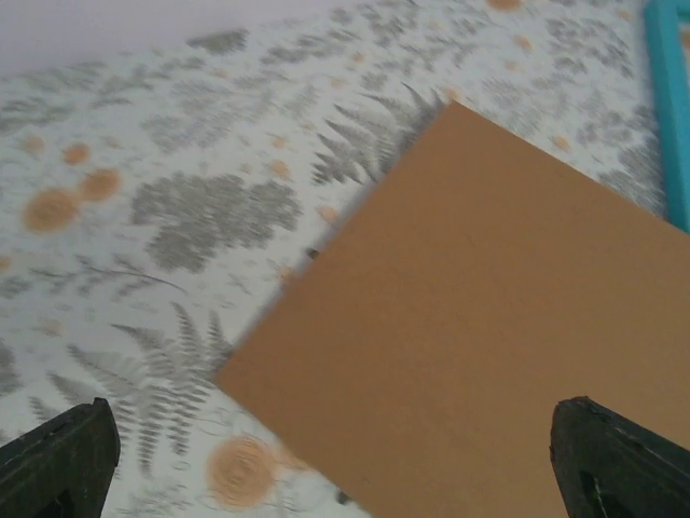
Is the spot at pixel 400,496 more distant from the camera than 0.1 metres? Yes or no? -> yes
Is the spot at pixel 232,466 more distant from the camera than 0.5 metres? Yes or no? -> no
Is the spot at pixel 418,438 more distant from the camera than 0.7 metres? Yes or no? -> no
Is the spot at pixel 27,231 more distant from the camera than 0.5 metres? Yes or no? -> no
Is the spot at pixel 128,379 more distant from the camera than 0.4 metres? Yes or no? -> no
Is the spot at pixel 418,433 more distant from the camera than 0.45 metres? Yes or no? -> no
